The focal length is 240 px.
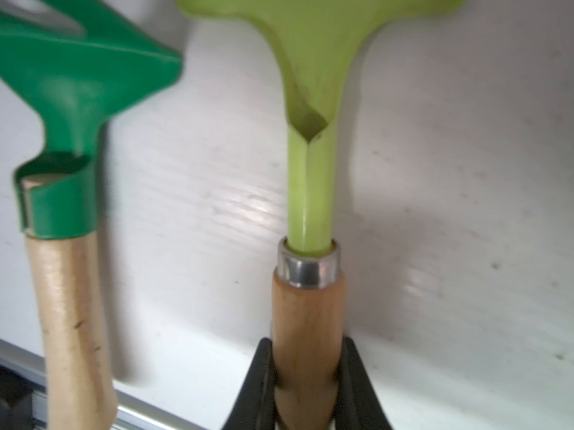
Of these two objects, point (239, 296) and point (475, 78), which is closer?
point (475, 78)

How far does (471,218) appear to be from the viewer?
2.78 inches

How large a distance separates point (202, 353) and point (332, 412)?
0.060m

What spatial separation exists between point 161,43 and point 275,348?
90 millimetres

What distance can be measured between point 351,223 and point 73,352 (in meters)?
0.108

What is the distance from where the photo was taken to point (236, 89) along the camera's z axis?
69 mm

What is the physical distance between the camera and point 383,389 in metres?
0.099

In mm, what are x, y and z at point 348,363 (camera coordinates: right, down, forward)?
(20, 45, 78)

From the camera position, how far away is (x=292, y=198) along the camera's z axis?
0.065m

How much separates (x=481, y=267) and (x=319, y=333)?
57 millimetres

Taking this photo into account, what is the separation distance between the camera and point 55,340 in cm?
9.0

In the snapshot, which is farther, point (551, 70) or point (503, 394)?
point (503, 394)

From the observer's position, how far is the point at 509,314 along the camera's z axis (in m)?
0.079

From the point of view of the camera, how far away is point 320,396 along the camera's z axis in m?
0.076

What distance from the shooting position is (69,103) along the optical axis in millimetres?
74

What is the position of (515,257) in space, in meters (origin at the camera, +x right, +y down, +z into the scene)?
(0.072, 0.013, 0.072)

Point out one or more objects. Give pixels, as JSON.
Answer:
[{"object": "light green rake", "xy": [311, 75]}]

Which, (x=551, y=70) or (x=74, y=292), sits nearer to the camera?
(x=551, y=70)
